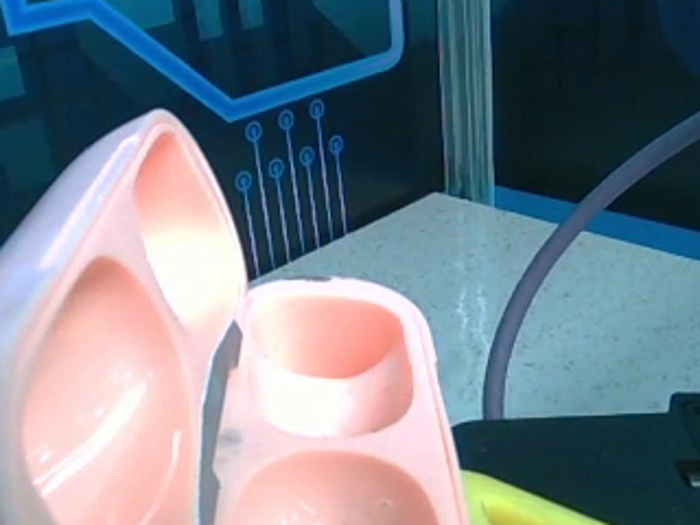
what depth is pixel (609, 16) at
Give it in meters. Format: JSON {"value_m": 0.753}
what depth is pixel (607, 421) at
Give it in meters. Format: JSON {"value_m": 0.168}
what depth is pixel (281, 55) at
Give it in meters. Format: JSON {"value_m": 0.716}
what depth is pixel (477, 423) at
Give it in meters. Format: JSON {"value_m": 0.167}
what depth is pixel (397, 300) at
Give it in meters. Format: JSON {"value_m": 0.090}
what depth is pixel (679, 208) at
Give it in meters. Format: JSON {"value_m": 0.777}
